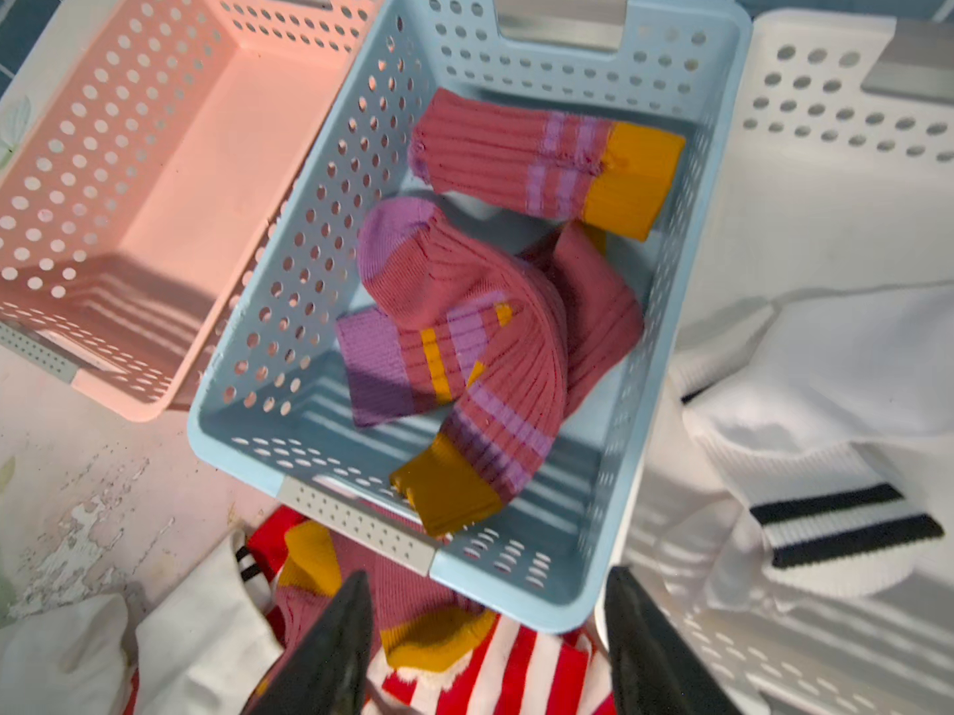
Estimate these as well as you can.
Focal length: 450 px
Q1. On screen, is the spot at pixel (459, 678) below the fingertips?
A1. Yes.

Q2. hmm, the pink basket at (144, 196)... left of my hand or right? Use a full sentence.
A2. To line up with the pink basket at (144, 196), the gripper must shift left.

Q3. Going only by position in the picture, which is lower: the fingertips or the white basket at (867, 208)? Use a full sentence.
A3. The fingertips are lower in the picture.

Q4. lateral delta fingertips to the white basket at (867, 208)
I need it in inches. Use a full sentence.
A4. Taken left-right from the claw, the white basket at (867, 208) is located 9.4 inches right.

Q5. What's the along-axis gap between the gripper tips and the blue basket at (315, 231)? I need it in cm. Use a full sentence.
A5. The approach depth from the fingertips to the blue basket at (315, 231) is about 20.3 centimeters.

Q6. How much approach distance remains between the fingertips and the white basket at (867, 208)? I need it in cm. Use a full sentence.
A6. The gripper's remaining advance to be level with the white basket at (867, 208) is 21.7 centimeters.

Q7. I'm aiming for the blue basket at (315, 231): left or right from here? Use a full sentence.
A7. Aligning the TCP with the blue basket at (315, 231) requires a shift to the left.

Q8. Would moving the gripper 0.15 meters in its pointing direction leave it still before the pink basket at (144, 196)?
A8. yes

